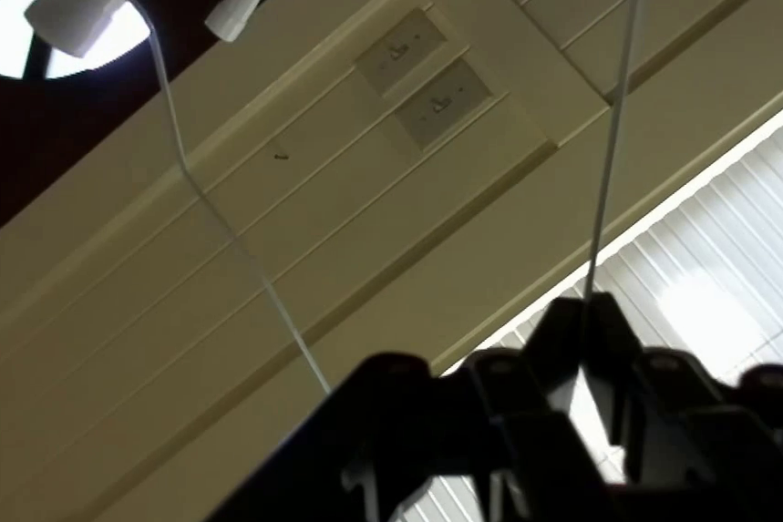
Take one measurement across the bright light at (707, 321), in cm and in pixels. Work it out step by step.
Real size ≈ 7.2 cm
Edges: (684, 341), (734, 299)
Size in pixels = √((734 − 684)² + (341 − 299)²) = 65 px
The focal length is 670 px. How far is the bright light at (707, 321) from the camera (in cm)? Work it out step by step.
Depth = focal length × real size ÷ size in pixels = 670 × 7.2 ÷ 65 = 74.2 cm
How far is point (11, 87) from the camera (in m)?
1.07
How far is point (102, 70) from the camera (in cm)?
102.9
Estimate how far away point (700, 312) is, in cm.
74.7
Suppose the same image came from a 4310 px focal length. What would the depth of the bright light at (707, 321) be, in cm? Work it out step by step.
Depth = focal length × real size ÷ size in pixels = 4310 × 7.2 ÷ 65 = 477.4 cm
